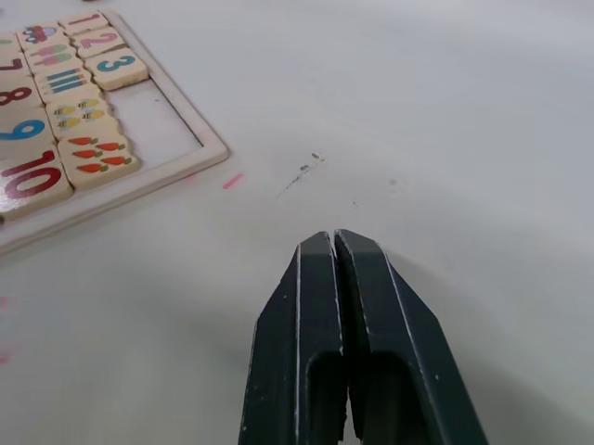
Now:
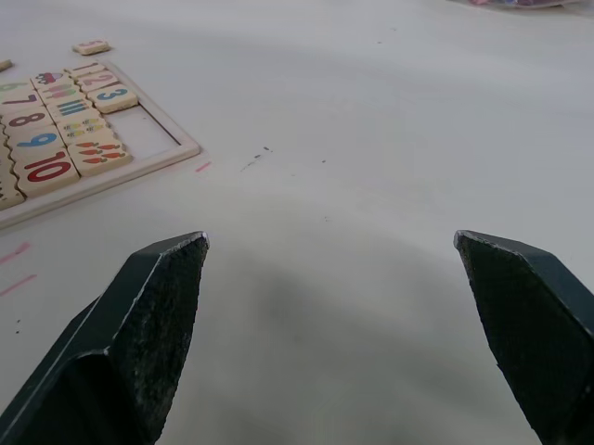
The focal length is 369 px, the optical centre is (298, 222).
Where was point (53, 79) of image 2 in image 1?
[44, 36]
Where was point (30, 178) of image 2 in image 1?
[8, 192]
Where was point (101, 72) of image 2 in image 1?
[103, 29]
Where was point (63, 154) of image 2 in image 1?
[52, 155]
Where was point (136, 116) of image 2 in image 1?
[147, 96]
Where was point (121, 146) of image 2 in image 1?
[126, 146]
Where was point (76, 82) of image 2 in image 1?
[72, 43]
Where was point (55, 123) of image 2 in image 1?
[44, 105]
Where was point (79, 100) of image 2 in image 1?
[75, 70]
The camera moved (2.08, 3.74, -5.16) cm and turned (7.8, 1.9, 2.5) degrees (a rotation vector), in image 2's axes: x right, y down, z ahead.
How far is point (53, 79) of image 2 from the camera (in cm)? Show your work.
Match in image 1: (44, 36)
Lens distortion: small
Without the rotation = (44, 36) rotated by (-7.8, -1.9, -2.5) degrees = (34, 103)
Parallax in y = 103 - 79 = 24 px
Pixels from centre = 103 - 222 = -119 px
Depth = (focal length · move down - pixels from centre · move ahead) / parallax = (369 · 3.74 - (-119) · (-5.16)) / 24 = (1380.06 - 614.04) / 24 = 766.02 / 24 = 31.9 cm
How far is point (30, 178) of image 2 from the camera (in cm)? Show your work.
Match in image 1: (8, 192)
Lens distortion: small
Without the rotation = (8, 192) rotated by (-7.8, -1.9, -2.5) degrees = (-12, 255)
Parallax in y = 255 - 178 = 77 px
Pixels from centre = 255 - 222 = 33 px
Depth = (focal length · move down - pixels from centre · move ahead) / parallax = (369 · 3.74 - 33 · (-5.16)) / 77 = (1380.06 - (-170.28)) / 77 = 1550.34 / 77 = 20.1 cm
